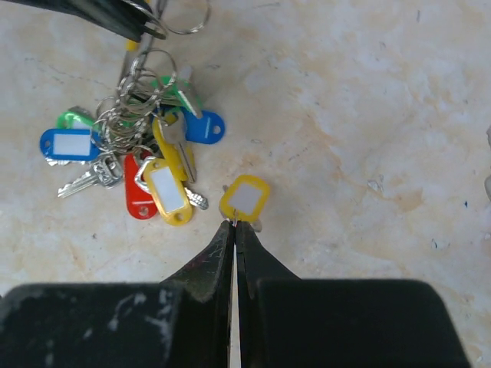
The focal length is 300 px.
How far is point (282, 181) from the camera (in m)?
0.21
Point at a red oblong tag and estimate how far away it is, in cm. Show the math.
Location: (140, 205)
Endpoints: (124, 169), (146, 218)
Apparent span = sqrt((146 - 124)^2 + (218 - 169)^2) = 54 px
True span ≈ 3.7 cm
Depth = focal length * true span / apparent span = 300 * 3.7 / 54 = 20.6 cm
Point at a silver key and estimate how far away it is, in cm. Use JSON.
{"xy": [104, 172], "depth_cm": 21.4}
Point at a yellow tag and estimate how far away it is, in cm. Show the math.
Location: (166, 188)
Endpoints: (153, 160), (182, 224)
Apparent span = sqrt((182 - 153)^2 + (224 - 160)^2) = 70 px
True span ≈ 4.8 cm
Depth = focal length * true span / apparent span = 300 * 4.8 / 70 = 20.6 cm
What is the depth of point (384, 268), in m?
0.20
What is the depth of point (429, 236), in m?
0.20
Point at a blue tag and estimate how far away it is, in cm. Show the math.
Location: (70, 145)
Endpoints: (69, 159), (70, 129)
Apparent span = sqrt((70 - 69)^2 + (159 - 129)^2) = 30 px
True span ≈ 2.1 cm
Depth = focal length * true span / apparent span = 300 * 2.1 / 30 = 21.0 cm
